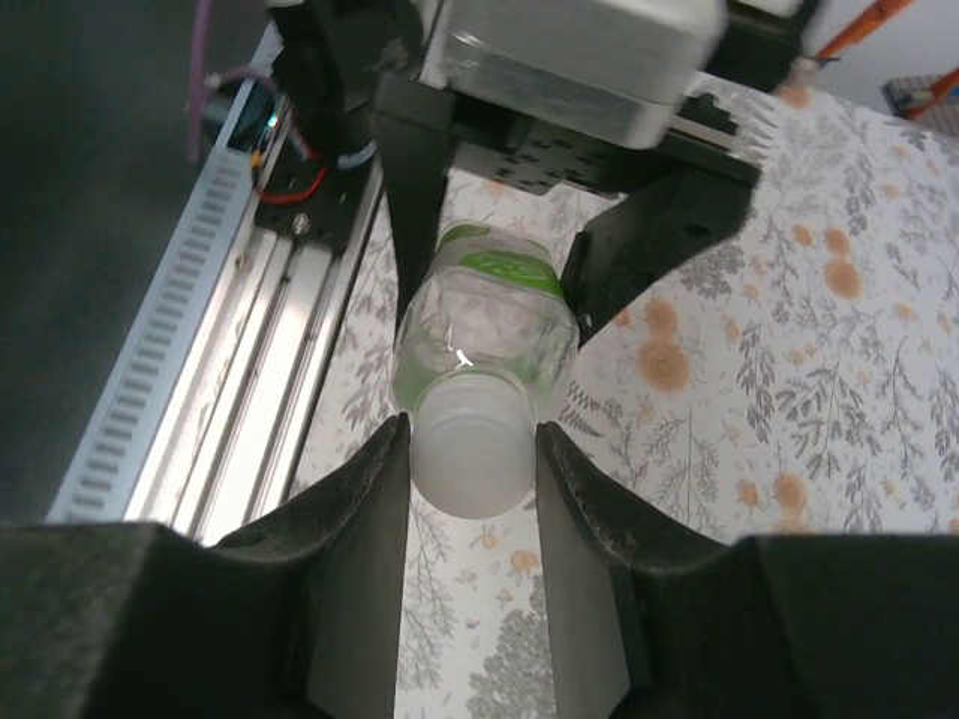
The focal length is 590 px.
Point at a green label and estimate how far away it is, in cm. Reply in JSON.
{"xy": [525, 270], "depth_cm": 20.0}
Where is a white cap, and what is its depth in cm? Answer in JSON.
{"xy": [474, 427], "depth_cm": 13.6}
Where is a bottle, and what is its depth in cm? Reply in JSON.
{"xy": [487, 337], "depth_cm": 17.3}
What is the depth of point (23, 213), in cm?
40.8
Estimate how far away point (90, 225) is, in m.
0.416
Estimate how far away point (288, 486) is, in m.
0.391
